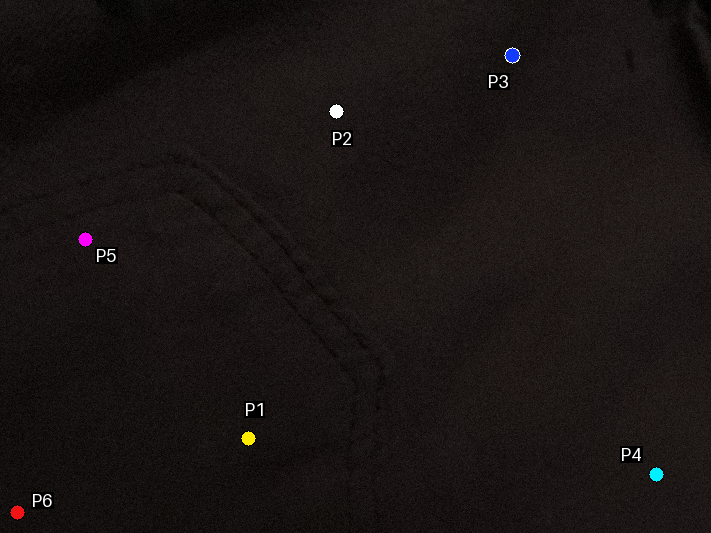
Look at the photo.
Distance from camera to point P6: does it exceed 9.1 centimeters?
yes
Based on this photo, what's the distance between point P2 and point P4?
11 centimeters
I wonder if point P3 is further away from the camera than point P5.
yes
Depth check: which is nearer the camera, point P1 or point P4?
point P1
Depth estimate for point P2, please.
16 centimeters
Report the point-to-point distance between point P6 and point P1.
4 centimeters
